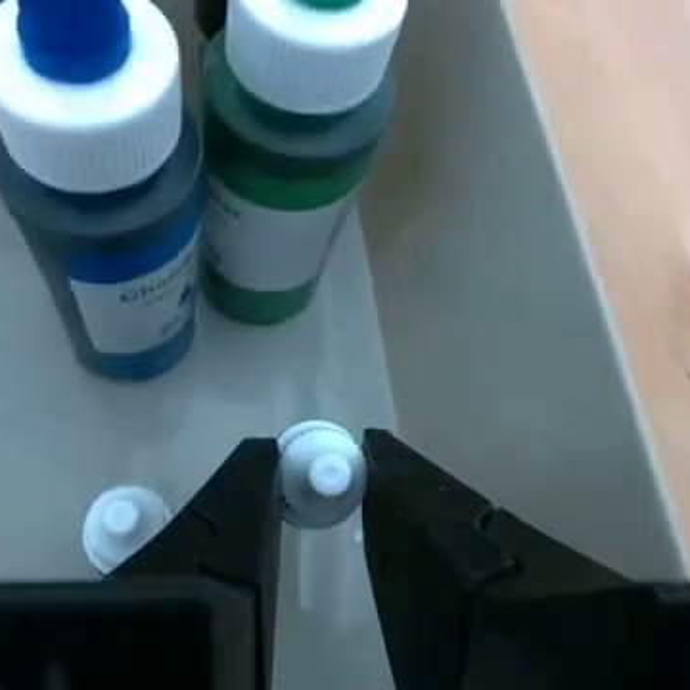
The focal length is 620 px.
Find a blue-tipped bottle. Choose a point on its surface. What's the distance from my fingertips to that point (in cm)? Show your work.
Where the fingertips would meet: pixel (318, 454), depth ≈ 10.9 cm
Blue-tipped bottle: pixel (94, 142), depth ≈ 8.1 cm
Ahead = object depth − fingertip depth = 8.1 − 10.9 = -2.8 cm
Right of the fingertips ≈ -3.2 cm
Down from the fingertips ≈ -4.6 cm
Distance = √(ahead² + right² + down²) = √((-2.8)² + (-3.2)² + (-4.6)²) = 6.3 cm
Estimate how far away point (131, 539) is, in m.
0.111
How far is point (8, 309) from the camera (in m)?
0.168
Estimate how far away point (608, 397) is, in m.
0.094
